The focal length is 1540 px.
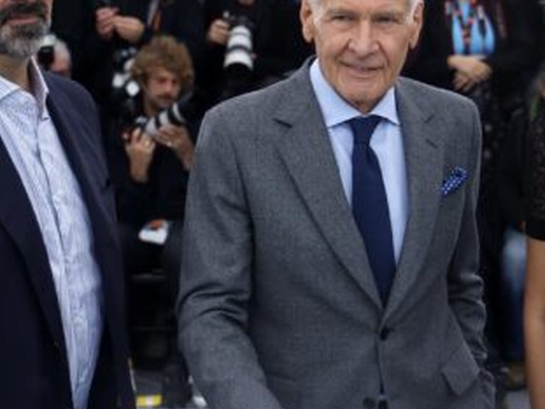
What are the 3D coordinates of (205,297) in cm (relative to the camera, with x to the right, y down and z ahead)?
(-10, 13, 223)

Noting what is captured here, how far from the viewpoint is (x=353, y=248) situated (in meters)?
2.23

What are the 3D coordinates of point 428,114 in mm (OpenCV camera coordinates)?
(241, -138, 2367)

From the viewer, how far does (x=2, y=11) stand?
2.38 metres

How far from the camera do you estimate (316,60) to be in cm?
237

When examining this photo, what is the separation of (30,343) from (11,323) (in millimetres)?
42

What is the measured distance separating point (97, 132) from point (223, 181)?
48 cm

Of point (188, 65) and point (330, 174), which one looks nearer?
point (330, 174)

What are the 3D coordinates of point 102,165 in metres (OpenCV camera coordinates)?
(-0.29, -0.06, 2.59)

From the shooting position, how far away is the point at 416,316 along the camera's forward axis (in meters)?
2.29

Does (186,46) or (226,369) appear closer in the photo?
(226,369)

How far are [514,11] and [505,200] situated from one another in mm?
822

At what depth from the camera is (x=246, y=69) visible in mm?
5708

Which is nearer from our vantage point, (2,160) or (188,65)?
(2,160)

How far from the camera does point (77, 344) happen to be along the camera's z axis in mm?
2394

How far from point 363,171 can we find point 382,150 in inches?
2.4

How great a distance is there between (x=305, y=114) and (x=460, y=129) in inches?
10.0

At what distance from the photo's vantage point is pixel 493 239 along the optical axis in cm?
578

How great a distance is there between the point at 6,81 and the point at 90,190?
22cm

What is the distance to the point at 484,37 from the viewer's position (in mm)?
5919

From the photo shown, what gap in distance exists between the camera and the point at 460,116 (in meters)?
2.40
